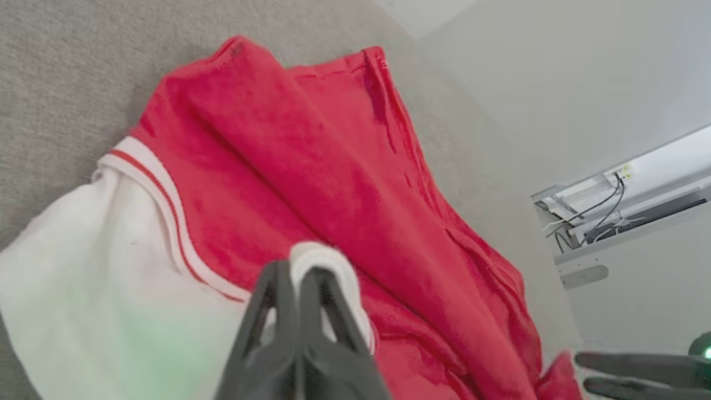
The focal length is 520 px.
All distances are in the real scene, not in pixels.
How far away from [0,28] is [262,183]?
11.3 cm

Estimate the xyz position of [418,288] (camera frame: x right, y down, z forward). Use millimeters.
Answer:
(31, 44, 265)

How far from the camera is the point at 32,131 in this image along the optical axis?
0.522ft

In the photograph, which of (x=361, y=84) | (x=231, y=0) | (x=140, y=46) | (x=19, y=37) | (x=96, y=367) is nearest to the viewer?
(x=96, y=367)

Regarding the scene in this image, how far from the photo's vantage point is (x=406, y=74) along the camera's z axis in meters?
0.435

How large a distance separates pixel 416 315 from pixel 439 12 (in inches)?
25.30

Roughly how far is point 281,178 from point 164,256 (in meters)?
0.079

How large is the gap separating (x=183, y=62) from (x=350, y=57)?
14.6 centimetres

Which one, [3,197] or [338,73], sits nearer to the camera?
[3,197]

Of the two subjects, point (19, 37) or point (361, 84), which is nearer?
point (19, 37)

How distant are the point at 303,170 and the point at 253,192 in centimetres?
2.3

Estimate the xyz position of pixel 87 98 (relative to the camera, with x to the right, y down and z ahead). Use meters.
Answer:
(-0.098, -0.037, 0.179)

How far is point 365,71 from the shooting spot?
350mm

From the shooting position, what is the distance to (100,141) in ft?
0.580

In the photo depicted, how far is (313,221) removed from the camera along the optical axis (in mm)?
234

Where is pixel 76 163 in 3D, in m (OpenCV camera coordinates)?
(-0.095, -0.013, 0.168)

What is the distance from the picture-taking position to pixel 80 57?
0.183m

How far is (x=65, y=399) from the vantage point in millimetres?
126

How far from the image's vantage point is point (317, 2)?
1.156 ft

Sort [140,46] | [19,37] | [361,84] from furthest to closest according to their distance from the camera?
[361,84]
[140,46]
[19,37]

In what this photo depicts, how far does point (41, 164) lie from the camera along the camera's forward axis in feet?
0.518

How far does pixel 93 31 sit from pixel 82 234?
9.7 centimetres

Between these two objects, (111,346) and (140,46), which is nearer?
(111,346)
